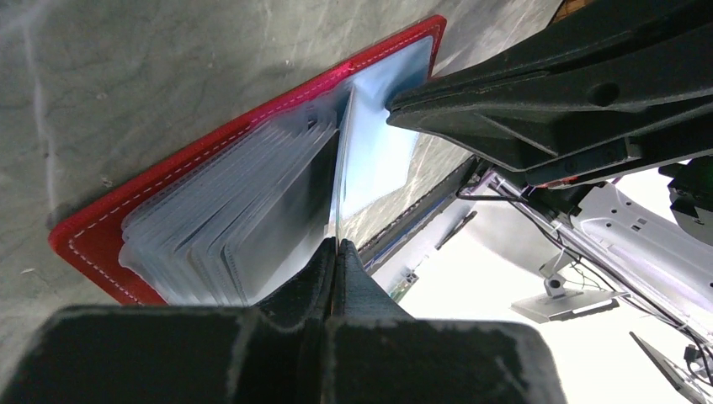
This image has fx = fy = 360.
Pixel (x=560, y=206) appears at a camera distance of 485 millimeters.
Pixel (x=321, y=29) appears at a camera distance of 109 millimeters.
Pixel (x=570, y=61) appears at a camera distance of 134 millimeters.
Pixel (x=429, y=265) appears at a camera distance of 1098 millimeters.
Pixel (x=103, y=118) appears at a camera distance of 77 millimeters.
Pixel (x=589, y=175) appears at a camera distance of 169 millimeters.
